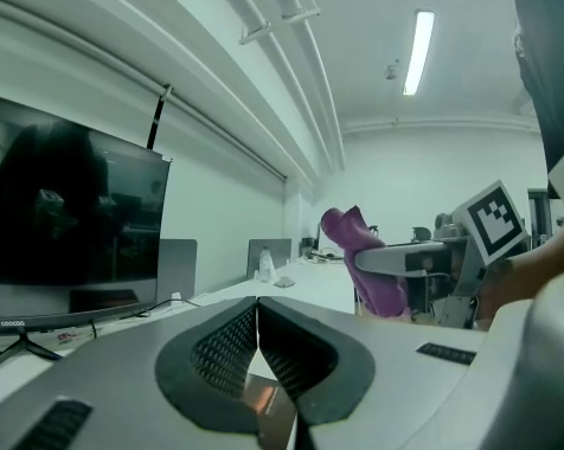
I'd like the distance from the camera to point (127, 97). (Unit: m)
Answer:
0.496 m
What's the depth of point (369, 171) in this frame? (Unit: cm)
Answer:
281.0 cm
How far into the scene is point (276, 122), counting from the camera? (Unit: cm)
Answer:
139.3 cm
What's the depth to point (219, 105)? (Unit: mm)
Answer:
887 mm
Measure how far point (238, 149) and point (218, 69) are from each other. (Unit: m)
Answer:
0.633 m
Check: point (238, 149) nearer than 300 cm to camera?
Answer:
yes
